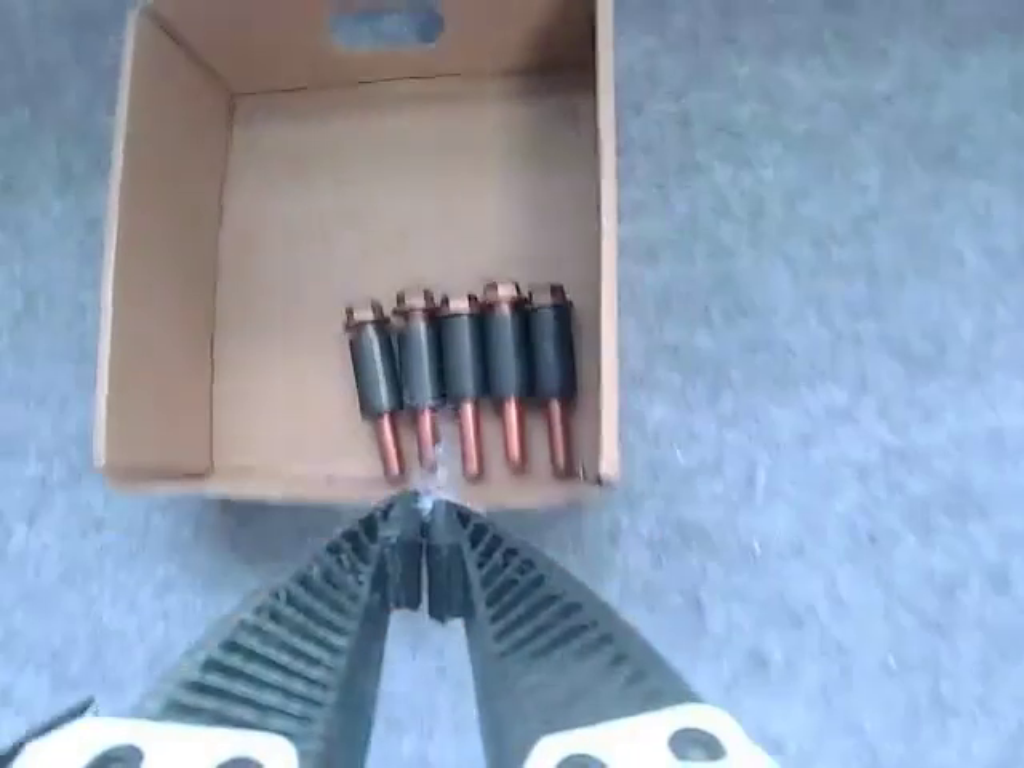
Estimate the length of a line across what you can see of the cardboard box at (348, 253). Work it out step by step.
True span ≈ 18.3 cm
Edge pixels: (108, 253), (615, 253)
Span in pixels = 615 − 108 = 507 px
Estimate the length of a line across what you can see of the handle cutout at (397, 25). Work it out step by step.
True span ≈ 4.7 cm
Edge pixels: (328, 25), (442, 25)
Span in pixels = 442 − 328 = 114 px
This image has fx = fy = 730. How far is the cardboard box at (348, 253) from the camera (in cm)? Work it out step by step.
Depth = focal length × true span / span in pixels = 730 × 18.3 / 507 = 26.3 cm
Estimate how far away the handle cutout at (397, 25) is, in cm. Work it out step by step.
Depth = focal length × true span / span in pixels = 730 × 4.7 / 114 = 30.1 cm
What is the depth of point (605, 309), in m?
0.232
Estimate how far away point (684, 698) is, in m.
0.081
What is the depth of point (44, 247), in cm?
36.4
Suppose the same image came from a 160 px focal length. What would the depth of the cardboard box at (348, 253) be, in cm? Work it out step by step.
Depth = focal length × true span / span in pixels = 160 × 18.3 / 507 = 5.8 cm
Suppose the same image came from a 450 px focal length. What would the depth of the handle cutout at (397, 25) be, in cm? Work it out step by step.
Depth = focal length × true span / span in pixels = 450 × 4.7 / 114 = 18.6 cm
